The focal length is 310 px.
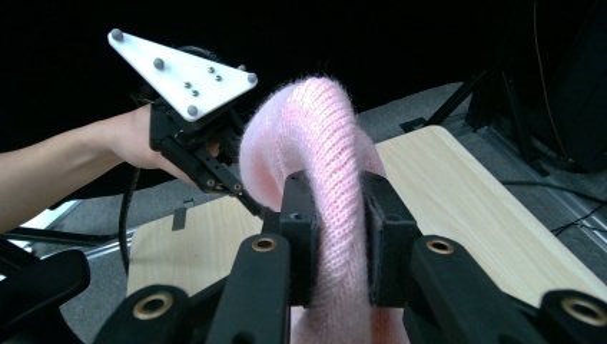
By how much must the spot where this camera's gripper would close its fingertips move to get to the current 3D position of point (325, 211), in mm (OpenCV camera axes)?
(-3, 4, -26)

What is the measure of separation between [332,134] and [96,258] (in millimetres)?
1520

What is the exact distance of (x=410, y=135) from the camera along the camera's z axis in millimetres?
586

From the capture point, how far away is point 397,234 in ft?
0.259

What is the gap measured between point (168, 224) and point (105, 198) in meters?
1.190

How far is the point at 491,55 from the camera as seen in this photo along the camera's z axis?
4.090 feet

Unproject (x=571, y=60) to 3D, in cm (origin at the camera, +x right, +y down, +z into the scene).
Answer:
(96.2, -39.6, 110.6)

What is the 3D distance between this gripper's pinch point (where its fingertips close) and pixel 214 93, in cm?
12.5

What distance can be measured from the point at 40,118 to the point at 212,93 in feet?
3.540

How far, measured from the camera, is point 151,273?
0.474 meters

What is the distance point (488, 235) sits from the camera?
0.436 meters

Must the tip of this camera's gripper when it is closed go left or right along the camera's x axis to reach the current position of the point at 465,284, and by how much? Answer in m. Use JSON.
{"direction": "right", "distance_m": 0.023}

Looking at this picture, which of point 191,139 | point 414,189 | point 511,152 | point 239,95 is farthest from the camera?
point 511,152

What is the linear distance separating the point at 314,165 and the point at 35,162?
1.096 feet

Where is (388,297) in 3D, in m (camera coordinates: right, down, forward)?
(0.023, 0.034, 0.084)

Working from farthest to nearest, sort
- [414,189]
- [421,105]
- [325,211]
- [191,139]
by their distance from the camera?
[421,105]
[414,189]
[191,139]
[325,211]

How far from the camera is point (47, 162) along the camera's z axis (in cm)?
29.9

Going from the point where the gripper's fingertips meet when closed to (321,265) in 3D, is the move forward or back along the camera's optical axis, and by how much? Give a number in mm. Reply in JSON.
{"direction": "back", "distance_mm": 29}

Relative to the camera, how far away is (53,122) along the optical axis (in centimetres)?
98.1

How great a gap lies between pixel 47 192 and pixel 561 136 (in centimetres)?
162.5

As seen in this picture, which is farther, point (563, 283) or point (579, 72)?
point (579, 72)

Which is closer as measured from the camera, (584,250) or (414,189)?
(414,189)

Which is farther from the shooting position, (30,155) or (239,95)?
(30,155)

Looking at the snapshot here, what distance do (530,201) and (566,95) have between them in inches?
16.63

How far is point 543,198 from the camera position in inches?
48.23

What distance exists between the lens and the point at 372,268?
0.085 meters

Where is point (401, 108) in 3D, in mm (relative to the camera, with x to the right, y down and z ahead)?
(510, -329, 1610)
